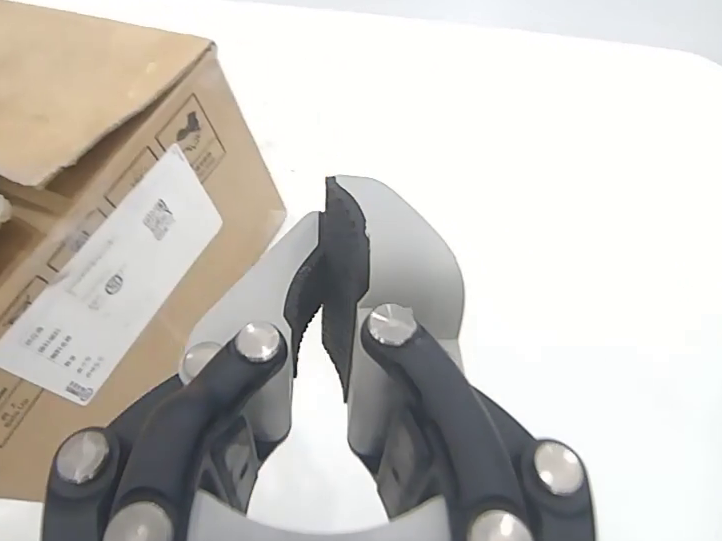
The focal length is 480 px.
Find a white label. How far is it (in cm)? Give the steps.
Location: (110, 275)
Endpoints: (32, 383), (204, 189)
Apparent size = sqrt((204 - 32)^2 + (383 - 189)^2) = 259 px
True size ≈ 13.0 cm
Distance from the camera = focal length * true size / apparent size = 480 * 13.0 / 259 = 24.1 cm
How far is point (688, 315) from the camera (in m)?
0.288
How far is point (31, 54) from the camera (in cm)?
27.8
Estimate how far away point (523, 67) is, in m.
0.428
